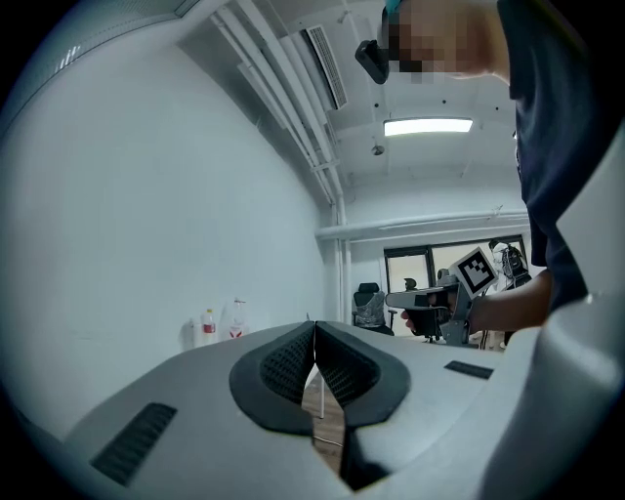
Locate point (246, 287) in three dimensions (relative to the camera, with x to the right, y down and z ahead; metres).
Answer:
(-0.500, 0.285, 1.025)

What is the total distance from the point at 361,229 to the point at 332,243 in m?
0.768

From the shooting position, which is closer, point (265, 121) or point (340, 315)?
point (265, 121)

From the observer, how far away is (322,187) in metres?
2.323

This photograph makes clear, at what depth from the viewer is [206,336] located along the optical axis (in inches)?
24.61

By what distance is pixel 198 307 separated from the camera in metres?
0.657

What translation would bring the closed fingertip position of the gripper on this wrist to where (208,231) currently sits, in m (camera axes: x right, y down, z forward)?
(-0.642, -0.159, 0.666)

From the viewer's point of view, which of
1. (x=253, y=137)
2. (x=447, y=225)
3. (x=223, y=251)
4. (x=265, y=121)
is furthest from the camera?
(x=447, y=225)

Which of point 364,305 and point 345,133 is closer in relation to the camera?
point 345,133

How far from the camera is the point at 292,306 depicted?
160.6 cm

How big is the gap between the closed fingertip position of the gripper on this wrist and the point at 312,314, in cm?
221.7

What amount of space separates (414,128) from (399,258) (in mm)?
2192

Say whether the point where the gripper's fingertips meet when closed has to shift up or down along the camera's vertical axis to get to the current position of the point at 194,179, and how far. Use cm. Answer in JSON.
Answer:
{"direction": "up", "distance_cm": 46.8}

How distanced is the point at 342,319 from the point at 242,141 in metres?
2.772

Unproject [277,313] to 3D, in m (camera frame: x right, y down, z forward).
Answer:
(-0.347, 0.624, 1.335)

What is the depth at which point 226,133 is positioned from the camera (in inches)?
34.12

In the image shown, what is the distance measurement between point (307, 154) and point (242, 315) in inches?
74.99

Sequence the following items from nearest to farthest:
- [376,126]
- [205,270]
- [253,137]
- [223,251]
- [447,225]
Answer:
[205,270] < [223,251] < [253,137] < [376,126] < [447,225]

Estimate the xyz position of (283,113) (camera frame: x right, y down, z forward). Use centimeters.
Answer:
(-30.3, -136.9, 115.7)

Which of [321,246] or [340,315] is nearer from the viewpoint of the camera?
[340,315]

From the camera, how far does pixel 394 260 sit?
2665 millimetres

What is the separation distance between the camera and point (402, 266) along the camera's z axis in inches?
102.56

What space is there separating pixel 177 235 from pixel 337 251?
91.96 inches

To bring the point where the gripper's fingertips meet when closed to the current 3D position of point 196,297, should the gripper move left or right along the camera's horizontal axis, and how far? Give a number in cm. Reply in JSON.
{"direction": "left", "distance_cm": 64.6}

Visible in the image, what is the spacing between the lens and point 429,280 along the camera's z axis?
239.5 centimetres

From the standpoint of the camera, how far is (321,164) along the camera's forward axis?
187.9 cm

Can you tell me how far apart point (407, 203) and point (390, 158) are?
2.914 feet
